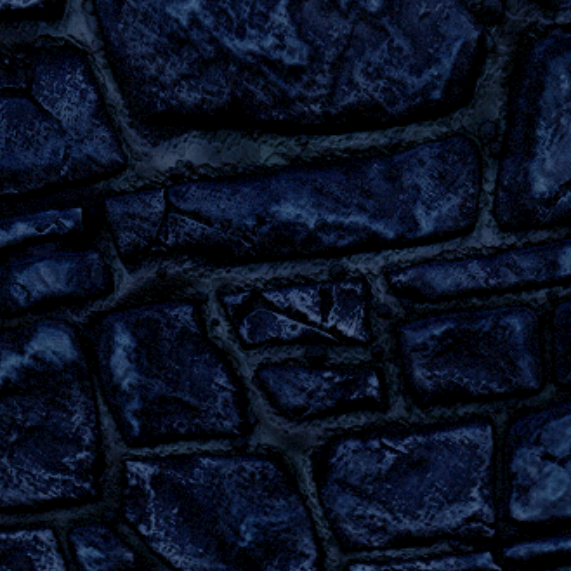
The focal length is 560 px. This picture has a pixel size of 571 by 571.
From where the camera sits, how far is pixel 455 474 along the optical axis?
7.10 feet

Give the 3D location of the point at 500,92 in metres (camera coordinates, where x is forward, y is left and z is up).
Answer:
(1.82, -0.71, 0.62)

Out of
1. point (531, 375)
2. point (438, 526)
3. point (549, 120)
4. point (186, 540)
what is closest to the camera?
point (549, 120)

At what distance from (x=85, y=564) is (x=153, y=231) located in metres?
1.57

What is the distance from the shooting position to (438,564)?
228 cm

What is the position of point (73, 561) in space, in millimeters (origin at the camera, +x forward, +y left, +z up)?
(2511, 938, -1252)

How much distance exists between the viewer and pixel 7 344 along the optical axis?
2.28 m

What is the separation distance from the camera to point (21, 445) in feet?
7.84

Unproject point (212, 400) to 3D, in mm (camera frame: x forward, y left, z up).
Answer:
(2225, 279, -467)

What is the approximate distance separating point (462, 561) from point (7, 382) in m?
2.04

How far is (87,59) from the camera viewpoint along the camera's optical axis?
1983mm

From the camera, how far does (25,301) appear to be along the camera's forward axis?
7.31 feet

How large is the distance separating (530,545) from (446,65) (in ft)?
6.35

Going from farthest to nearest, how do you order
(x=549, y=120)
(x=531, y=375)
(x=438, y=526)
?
(x=438, y=526) → (x=531, y=375) → (x=549, y=120)

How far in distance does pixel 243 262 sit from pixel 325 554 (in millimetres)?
1325

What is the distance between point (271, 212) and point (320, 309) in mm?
395

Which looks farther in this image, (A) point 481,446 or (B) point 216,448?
(B) point 216,448

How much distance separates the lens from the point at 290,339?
2119 mm

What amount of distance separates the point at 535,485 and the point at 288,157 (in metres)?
1.62

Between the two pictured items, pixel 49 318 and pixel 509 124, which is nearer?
pixel 509 124

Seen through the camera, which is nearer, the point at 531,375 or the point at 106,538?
the point at 531,375

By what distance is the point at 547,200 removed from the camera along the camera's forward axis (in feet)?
6.14

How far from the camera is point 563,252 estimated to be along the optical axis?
1.90m
